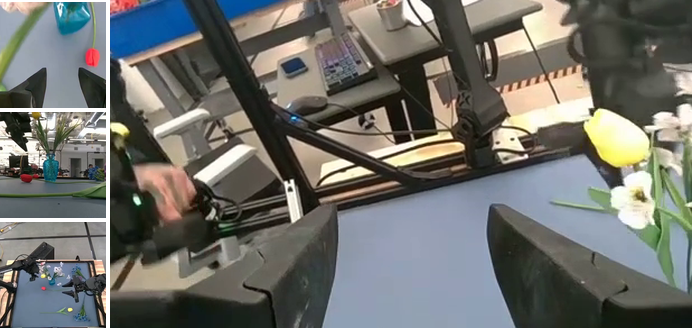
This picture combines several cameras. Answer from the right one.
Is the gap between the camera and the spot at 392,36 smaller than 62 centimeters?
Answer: No
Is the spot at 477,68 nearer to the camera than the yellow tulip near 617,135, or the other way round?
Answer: I'd say the yellow tulip near 617,135.
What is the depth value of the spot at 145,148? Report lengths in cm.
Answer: About 64.2 centimeters.
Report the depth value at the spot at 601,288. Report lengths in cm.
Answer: The camera is 6.2 centimeters from the spot at 601,288.
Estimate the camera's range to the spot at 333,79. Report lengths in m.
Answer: Its depth is about 1.063 meters.
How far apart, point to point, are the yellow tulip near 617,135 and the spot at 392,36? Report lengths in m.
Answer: I get 0.900 meters.
